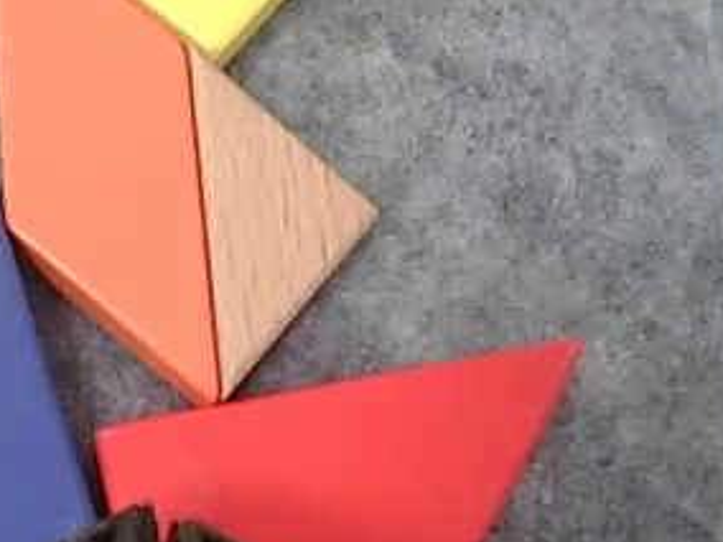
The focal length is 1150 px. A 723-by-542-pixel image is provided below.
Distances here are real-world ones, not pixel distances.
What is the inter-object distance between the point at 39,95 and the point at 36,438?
0.05 metres

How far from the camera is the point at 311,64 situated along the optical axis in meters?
0.17

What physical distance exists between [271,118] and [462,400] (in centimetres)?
4.6

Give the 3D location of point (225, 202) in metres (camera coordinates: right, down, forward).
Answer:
(-0.018, -0.009, 0.155)

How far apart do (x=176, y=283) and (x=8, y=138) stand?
29 mm

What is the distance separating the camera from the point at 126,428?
0.14m

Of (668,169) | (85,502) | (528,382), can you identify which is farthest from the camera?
(668,169)

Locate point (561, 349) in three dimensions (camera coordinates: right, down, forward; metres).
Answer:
(0.027, 0.011, 0.162)

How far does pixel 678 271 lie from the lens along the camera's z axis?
0.18 meters

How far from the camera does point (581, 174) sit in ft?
0.59

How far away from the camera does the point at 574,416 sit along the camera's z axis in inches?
6.57

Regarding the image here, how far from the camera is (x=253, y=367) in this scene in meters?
0.15

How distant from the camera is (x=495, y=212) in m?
0.17

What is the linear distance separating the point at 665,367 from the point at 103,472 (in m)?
0.08

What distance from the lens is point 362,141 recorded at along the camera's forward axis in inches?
6.71

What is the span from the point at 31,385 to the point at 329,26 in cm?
7.1

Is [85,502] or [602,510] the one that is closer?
[85,502]

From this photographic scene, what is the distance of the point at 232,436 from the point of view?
145 millimetres

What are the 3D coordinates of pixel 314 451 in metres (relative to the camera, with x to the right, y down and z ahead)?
(-0.006, 0.023, 0.148)

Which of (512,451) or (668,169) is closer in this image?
(512,451)

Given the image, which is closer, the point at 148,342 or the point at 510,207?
the point at 148,342

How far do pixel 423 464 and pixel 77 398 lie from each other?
4.6cm

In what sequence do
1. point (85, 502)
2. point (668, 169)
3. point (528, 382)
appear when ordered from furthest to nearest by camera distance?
point (668, 169) > point (528, 382) > point (85, 502)
